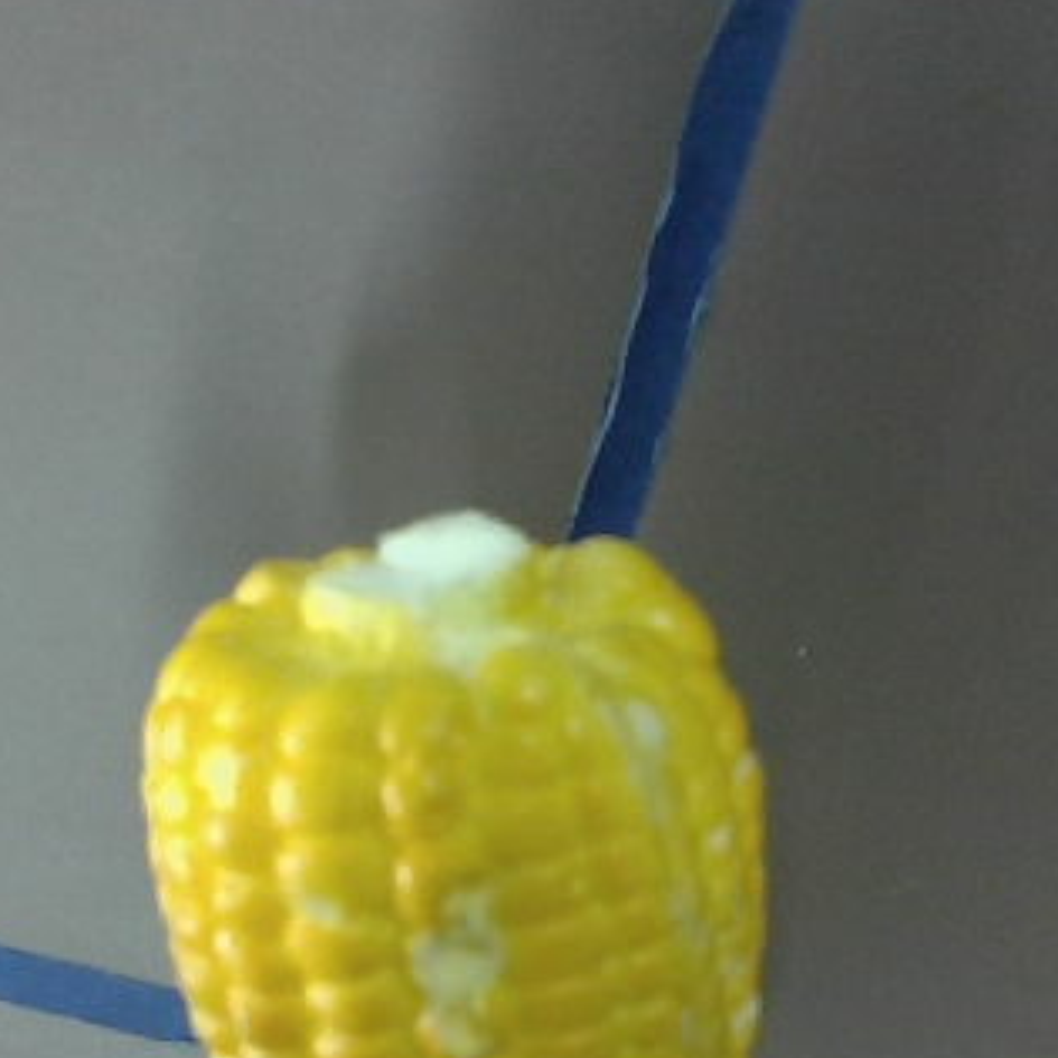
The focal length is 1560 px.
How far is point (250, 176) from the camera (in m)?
0.22
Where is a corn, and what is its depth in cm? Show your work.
Pixel: (451, 777)
Endpoints: (179, 972), (757, 972)
Size in the image = 757 - 179 = 578 px
Actual size ~ 4.9 cm
Depth = focal length * actual size / size in the image = 1560 * 4.9 / 578 = 13.2 cm
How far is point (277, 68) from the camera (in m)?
0.22
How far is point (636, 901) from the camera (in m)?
0.12
